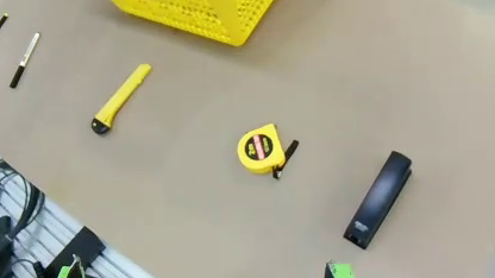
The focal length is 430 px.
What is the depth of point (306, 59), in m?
0.634
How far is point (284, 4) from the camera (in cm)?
69.3
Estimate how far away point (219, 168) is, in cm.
62.4
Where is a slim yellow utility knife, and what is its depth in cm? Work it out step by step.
Location: (104, 118)
Edge pixels: (95, 132), (142, 64)
Span in pixels = sqrt((142 - 95)**2 + (132 - 64)**2) = 83 px
Physical span ~ 14.5 cm
Depth = focal length * physical span / span in pixels = 430 * 14.5 / 83 = 75.1 cm
